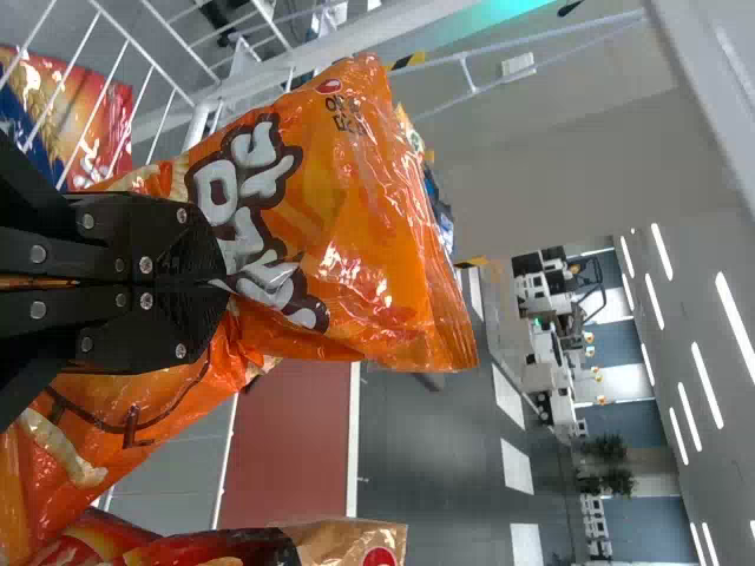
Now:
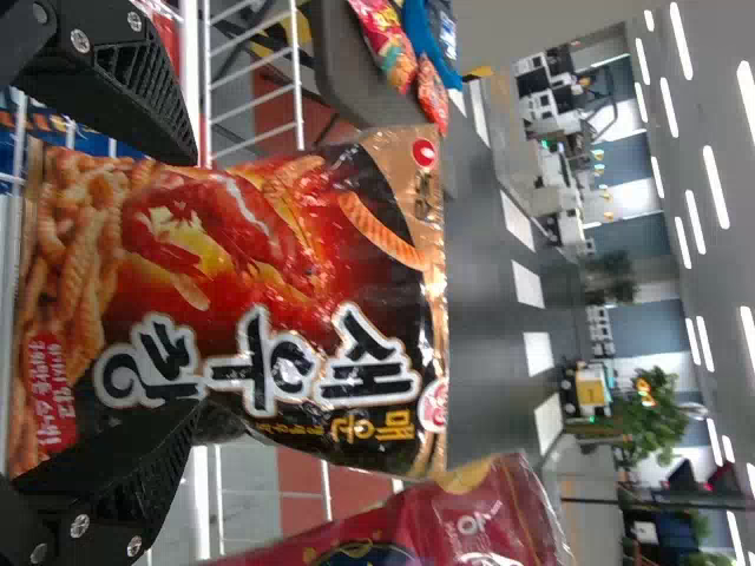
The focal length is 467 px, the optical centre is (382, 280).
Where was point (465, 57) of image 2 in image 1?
[460, 251]
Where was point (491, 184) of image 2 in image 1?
[483, 356]
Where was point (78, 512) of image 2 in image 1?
on the gripper
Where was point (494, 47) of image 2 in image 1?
[490, 242]
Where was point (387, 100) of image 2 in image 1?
hidden
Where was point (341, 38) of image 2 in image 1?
hidden
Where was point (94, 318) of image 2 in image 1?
out of view
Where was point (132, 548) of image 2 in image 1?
on the gripper
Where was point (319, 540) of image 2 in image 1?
out of view
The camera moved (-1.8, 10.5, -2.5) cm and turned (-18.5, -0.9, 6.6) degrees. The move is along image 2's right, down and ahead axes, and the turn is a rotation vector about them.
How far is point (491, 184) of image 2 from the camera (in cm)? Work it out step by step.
Same point in image 1: (483, 356)
Lens distortion: small
Corrected for the turn = (483, 356) rotated by (18.5, 0.9, -6.6) degrees = (491, 191)
Shift in y = 191 - 184 = 7 px, too small to triangulate
Depth by eye ≈ 547.2 cm
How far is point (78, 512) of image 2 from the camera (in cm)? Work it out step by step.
Same point in image 1: it moves with the camera, so can't triangulate
Depth by eye ≈ 9.7 cm
